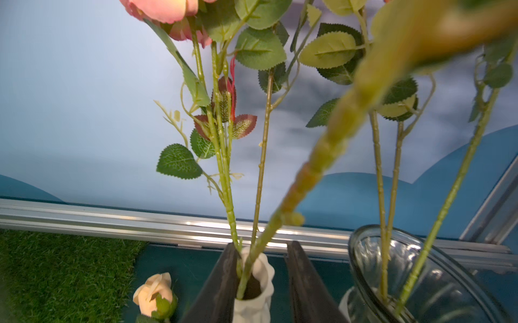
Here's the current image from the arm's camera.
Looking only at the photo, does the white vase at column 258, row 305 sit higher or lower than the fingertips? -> lower
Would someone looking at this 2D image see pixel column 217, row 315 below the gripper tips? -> yes
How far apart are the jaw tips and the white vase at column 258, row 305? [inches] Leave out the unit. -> 3.3
